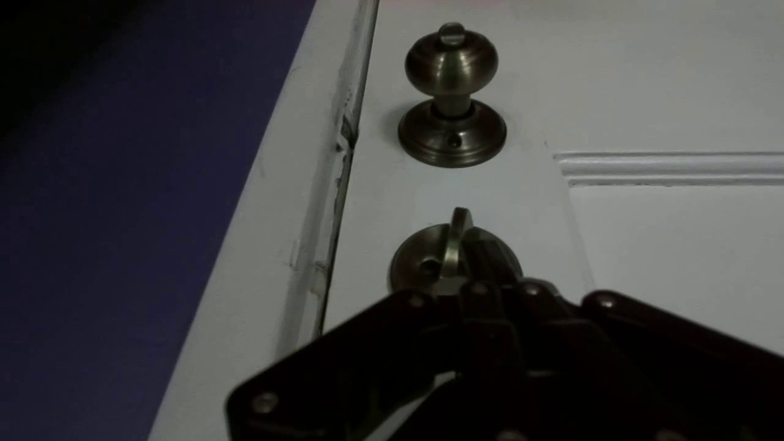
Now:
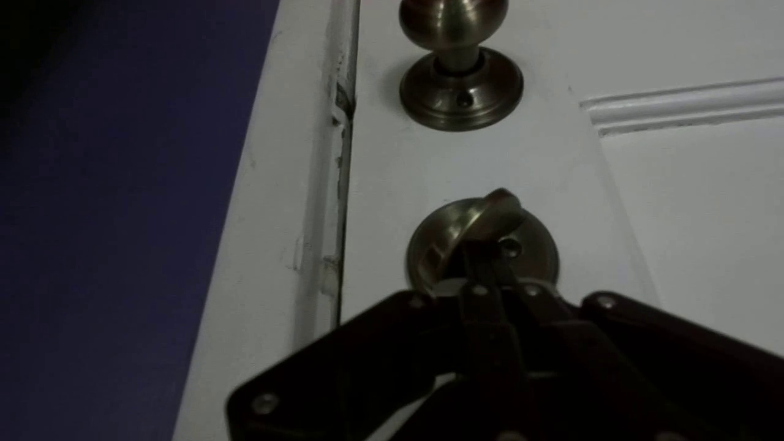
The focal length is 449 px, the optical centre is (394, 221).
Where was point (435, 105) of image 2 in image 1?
[428, 143]
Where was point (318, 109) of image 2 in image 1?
[325, 134]
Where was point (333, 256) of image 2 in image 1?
[324, 262]
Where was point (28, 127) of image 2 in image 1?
[53, 123]
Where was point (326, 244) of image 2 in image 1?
[319, 250]
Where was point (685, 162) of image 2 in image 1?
[640, 215]
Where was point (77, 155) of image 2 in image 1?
[97, 153]
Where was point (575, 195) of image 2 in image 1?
[542, 230]
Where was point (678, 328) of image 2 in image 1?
on the gripper
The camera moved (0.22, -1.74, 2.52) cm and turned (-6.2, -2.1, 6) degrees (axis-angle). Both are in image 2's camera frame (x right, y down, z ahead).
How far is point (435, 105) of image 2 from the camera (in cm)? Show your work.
Match in image 1: (428, 143)
Lens distortion: small
With the camera's turn undone = (428, 143) rotated by (6.2, 2.1, -6) degrees = (434, 87)
Parallax in y = 87 − 105 = -18 px
Pixels from centre = 87 − 221 = -134 px
Depth = (focal length × move down − pixels from centre × move ahead) ÷ parallax = (449 × (-1.74) − (-134) × 2.52) ÷ (-18) = (-781.26 − (-337.68)) ÷ (-18) = -443.58 ÷ (-18) = 24.6 cm
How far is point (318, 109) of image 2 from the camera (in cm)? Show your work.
Match in image 1: (325, 134)
Lens distortion: small
With the camera's turn undone = (325, 134) rotated by (6.2, 2.1, -6) degrees = (329, 90)
Parallax in y = 90 − 109 = -19 px
Pixels from centre = 90 − 221 = -131 px
Depth = (focal length × move down − pixels from centre × move ahead) ÷ parallax = (449 × (-1.74) − (-131) × 2.52) ÷ (-19) = (-781.26 − (-330.12)) ÷ (-19) = -451.14 ÷ (-19) = 23.7 cm
